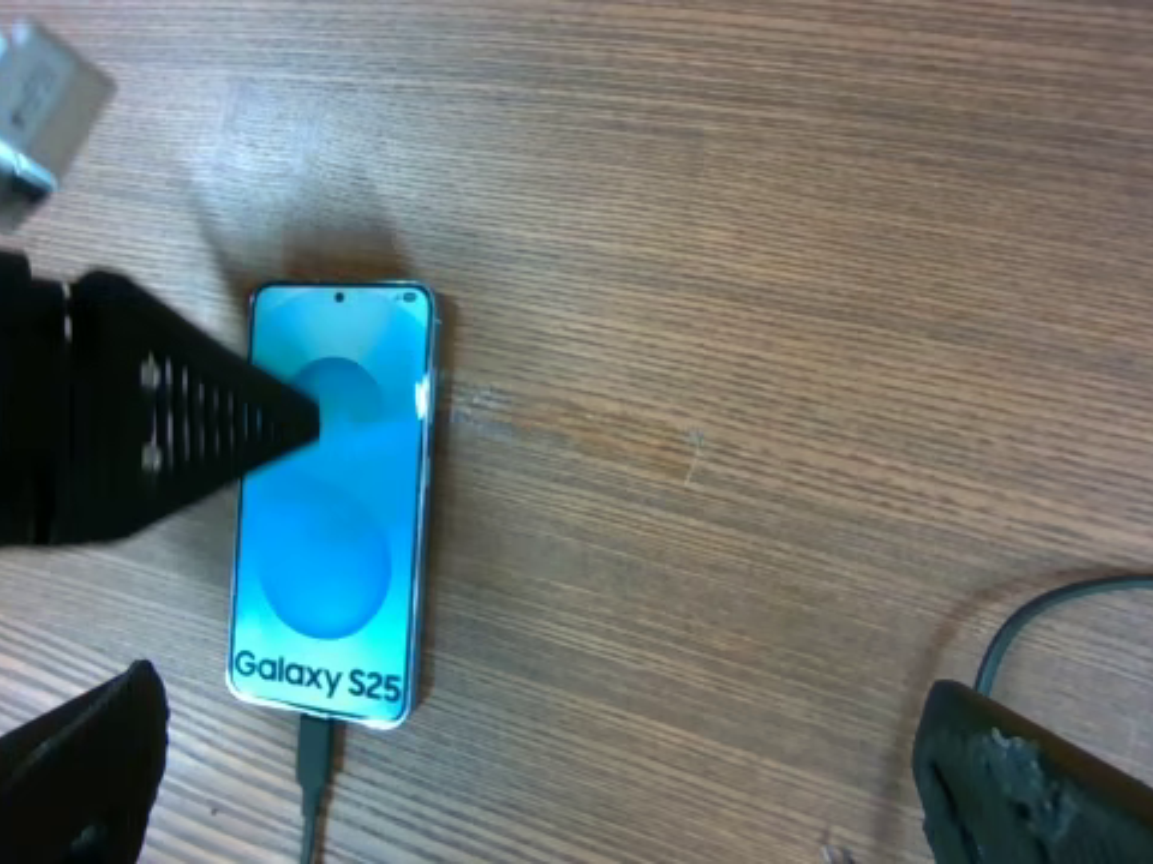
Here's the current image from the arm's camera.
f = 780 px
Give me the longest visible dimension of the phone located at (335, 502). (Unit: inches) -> 5.6 inches
